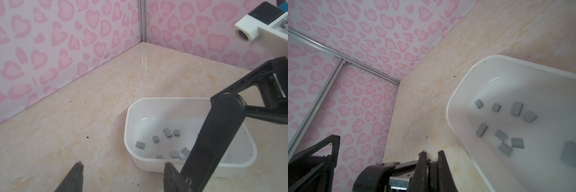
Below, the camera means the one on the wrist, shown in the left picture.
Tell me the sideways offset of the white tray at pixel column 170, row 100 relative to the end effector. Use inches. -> 5.1 right
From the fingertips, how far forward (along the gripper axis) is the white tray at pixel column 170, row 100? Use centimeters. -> 27.6
